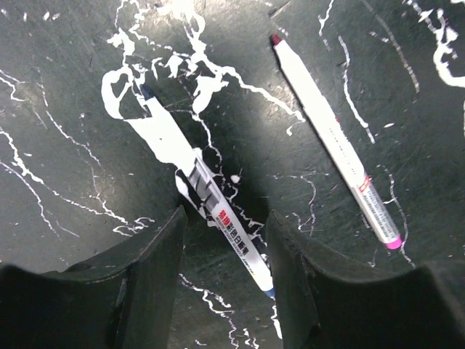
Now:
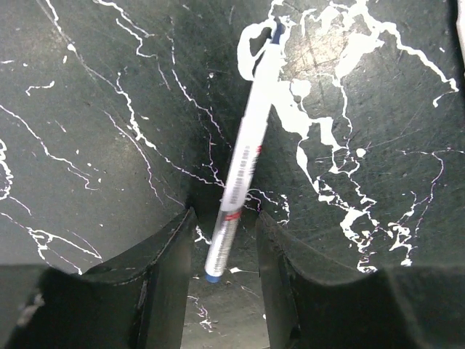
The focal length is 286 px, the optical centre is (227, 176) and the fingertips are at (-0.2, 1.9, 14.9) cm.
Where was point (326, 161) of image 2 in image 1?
[205, 188]
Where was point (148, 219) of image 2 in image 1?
[47, 253]
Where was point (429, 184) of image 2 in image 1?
[307, 205]
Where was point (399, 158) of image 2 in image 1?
[272, 182]
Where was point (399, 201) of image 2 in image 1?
[285, 223]
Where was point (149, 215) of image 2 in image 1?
[47, 248]
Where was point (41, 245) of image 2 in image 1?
out of view
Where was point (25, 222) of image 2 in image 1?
out of view
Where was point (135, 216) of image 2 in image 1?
[33, 249]
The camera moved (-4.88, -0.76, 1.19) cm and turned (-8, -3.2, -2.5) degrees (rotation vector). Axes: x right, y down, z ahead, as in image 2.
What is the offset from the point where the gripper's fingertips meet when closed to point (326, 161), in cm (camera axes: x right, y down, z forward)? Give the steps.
Match in image 1: (205, 188)
Lens distortion: small
Without the rotation = (205, 188) rotated by (8, 3.2, 2.5) degrees = (221, 147)
Disparity in x = 221 - 326 = -105 px
Pixels from centre = 221 - 227 = -6 px
Depth = (focal length * move right - pixels from centre * move ahead) / disparity = (286 * (-4.88) - (-6) * 1.19) / (-105) = (-1395.68 - (-7.14)) / (-105) = -1388.54 / (-105) = 13.2 cm
Right of the camera = (x - centre x) * depth / focal length = (326 - 227) * 13.2 / 286 = 4.6 cm
Down from the camera = (y - centre y) * depth / focal length = (161 - 176) * 13.2 / 286 = -0.7 cm
Offset = (right, down, depth) - fingertips = (4.6, -0.7, 13.2) - (-0.2, 1.9, 14.9) = (4.8, -2.6, -1.7) cm
Between the fingers? no
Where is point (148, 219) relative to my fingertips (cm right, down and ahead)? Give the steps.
Match in image 1: (47, 253)
Lens distortion: small
Without the rotation = (47, 253) rotated by (8, 3.2, 2.5) degrees = (71, 203)
Disparity in x = 71 - 148 = -77 px
Pixels from centre = 71 - 227 = -156 px
Depth = (focal length * move right - pixels from centre * move ahead) / disparity = (286 * (-4.88) - (-156) * 1.19) / (-77) = (-1395.68 - (-185.64)) / (-77) = -1210.04 / (-77) = 15.7 cm
Right of the camera = (x - centre x) * depth / focal length = (148 - 227) * 15.7 / 286 = -4.3 cm
Down from the camera = (y - centre y) * depth / focal length = (219 - 176) * 15.7 / 286 = 2.4 cm
Offset = (right, down, depth) - fingertips = (-4.3, 2.4, 15.7) - (-0.2, 1.9, 14.9) = (-4.1, 0.5, 0.8) cm
Between the fingers? maybe
